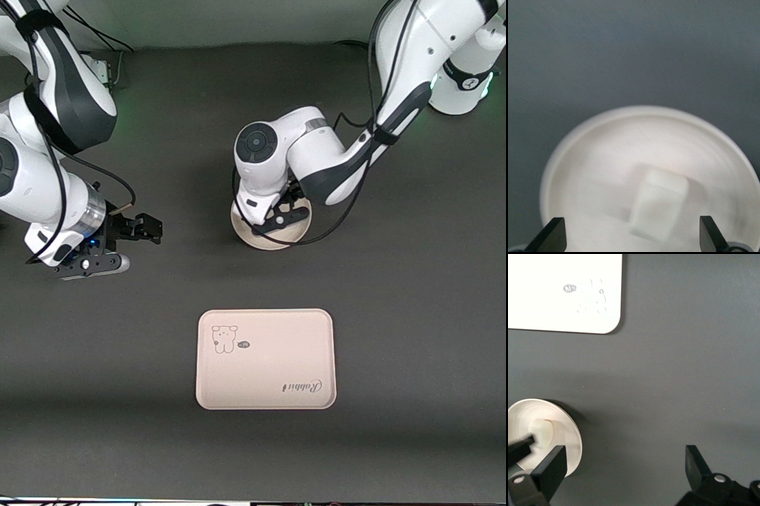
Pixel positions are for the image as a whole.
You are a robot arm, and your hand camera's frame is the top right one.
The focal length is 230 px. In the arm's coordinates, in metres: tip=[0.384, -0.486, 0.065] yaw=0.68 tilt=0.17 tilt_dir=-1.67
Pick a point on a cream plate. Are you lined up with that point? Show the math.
Cream plate: at (605, 149)
Going straight down, the gripper lands at: (645, 195)
Offset right in the image: about -0.036 m
Offset up in the image: about 0.047 m
Image right, in the arm's axes = (cos(yaw), sin(yaw)) = (cos(0.68), sin(0.68)) = (0.778, 0.629)
Image up, in the arm's axes = (-sin(yaw), cos(yaw)) = (-0.629, 0.778)
Move = offset right * image right + offset up * image up = -0.036 * (0.778, 0.629) + 0.047 * (-0.629, 0.778) = (-0.058, 0.014) m
New position = tip + move = (0.384, -0.486) + (-0.058, 0.014) = (0.326, -0.472) m
Distance to move = sqrt((-0.058)^2 + 0.014^2) = 0.060 m
Lined up (within 0.02 m)? 0.060 >= 0.02, so no
